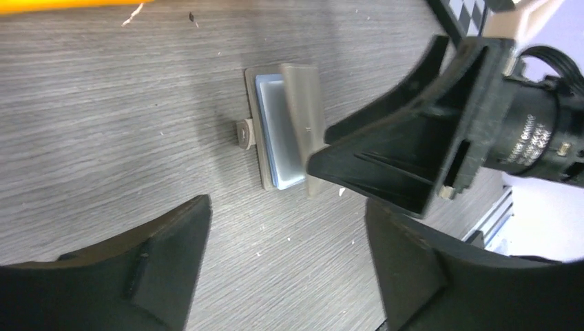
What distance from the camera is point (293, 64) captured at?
0.28 m

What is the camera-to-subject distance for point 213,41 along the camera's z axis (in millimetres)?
229

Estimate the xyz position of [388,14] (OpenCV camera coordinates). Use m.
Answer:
(0.121, -0.190, 0.370)

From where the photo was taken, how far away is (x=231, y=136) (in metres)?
0.24

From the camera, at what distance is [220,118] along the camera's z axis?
0.23 metres

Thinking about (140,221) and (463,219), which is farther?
(463,219)

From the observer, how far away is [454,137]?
0.15 m

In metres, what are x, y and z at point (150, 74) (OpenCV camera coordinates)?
(-0.096, -0.062, 0.201)

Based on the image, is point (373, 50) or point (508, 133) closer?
point (508, 133)

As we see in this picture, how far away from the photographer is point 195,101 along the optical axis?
22.1 centimetres

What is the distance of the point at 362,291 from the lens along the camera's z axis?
0.35m

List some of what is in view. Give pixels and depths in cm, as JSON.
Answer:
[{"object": "pale blue credit card", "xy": [279, 131], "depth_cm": 26.4}]

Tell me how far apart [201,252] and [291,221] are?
0.15 meters

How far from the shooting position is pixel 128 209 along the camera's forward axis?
0.639 feet

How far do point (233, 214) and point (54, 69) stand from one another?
0.491 feet

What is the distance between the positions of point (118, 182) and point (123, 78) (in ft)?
0.22

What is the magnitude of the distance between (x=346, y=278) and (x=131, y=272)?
291 mm

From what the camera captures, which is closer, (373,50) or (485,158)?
(485,158)
